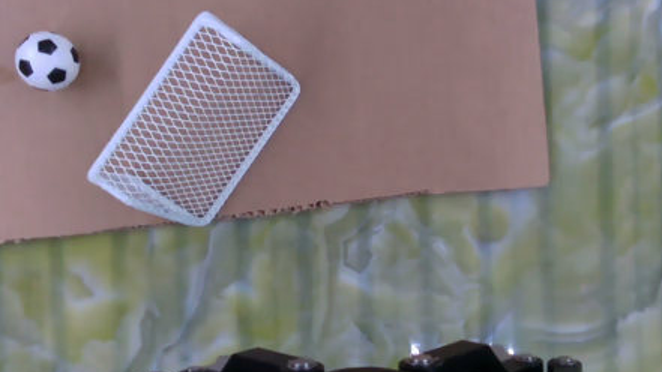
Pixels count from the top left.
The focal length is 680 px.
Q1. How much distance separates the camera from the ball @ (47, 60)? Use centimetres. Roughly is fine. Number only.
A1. 41

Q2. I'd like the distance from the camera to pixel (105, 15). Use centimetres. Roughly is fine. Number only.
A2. 44

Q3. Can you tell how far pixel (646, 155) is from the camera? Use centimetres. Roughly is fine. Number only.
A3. 44

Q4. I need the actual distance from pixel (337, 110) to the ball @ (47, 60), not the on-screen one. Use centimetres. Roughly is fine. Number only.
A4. 17

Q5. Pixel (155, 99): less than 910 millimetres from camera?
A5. yes

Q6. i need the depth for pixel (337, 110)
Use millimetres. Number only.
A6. 437

